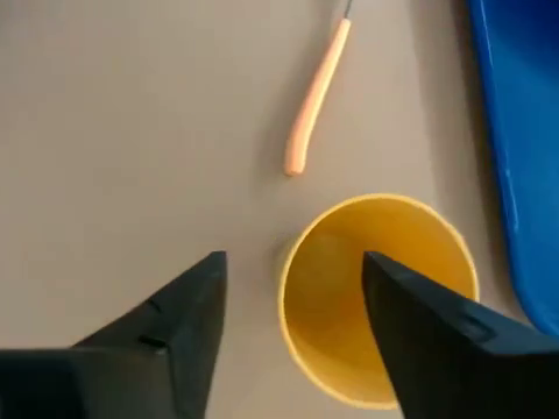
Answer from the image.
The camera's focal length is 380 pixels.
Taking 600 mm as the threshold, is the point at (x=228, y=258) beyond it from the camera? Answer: No
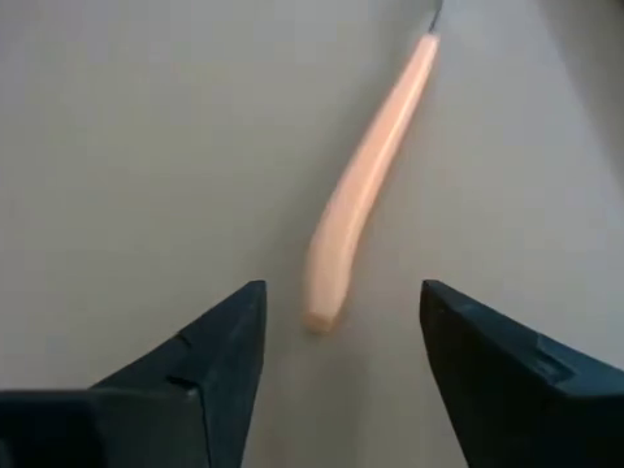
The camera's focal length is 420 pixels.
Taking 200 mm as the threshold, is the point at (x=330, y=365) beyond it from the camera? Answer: No
